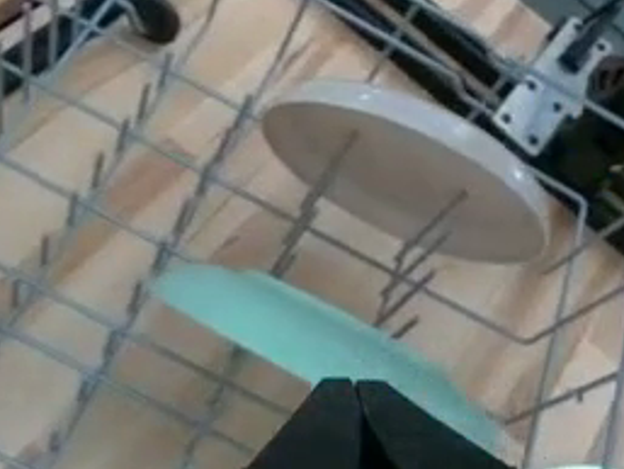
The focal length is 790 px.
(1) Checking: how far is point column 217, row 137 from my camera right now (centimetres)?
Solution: 59 cm.
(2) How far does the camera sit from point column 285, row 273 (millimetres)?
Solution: 555 mm.
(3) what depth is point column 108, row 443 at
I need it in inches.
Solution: 18 in.
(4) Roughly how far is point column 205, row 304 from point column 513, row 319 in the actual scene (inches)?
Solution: 14 in.
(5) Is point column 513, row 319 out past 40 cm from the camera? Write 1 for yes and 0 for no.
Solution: 1
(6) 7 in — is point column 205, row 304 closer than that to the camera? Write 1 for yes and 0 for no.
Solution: 0
